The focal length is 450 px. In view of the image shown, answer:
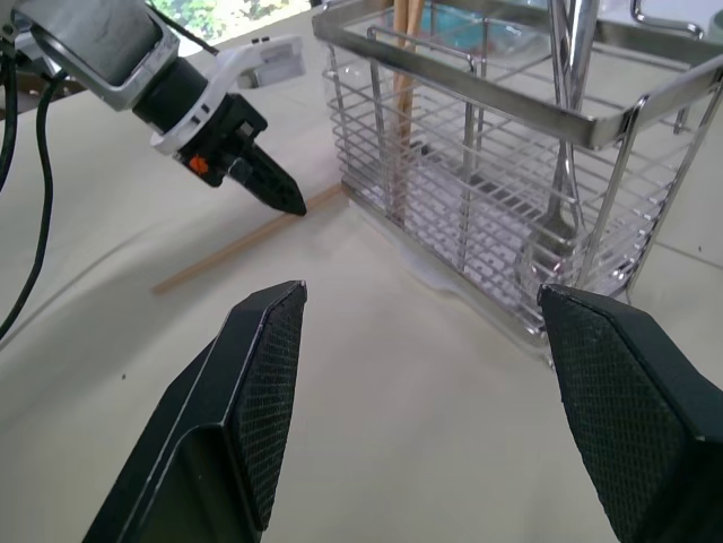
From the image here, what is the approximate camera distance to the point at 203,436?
0.185 feet

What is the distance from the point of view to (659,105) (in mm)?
158

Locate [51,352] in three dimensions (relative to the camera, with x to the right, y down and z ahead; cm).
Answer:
(-19.7, 5.2, 28.6)

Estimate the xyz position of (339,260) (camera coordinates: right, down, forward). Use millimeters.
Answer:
(-12, -7, 315)

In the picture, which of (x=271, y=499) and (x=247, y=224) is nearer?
(x=271, y=499)

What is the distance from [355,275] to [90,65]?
19.2cm

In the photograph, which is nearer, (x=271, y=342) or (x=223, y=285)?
(x=271, y=342)

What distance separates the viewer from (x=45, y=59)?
0.244 m

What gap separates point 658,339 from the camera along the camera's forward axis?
6.8 centimetres

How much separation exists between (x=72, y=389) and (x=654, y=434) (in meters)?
0.295

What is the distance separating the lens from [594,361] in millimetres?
75

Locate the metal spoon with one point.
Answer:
(563,216)

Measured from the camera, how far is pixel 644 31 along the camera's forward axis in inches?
7.84

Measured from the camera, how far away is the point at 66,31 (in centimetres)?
22.7

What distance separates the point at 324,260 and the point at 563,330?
0.237m

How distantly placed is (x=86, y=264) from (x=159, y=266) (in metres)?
0.065

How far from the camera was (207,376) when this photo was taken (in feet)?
0.206

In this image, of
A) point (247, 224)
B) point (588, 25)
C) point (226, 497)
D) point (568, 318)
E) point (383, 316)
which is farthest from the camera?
point (247, 224)
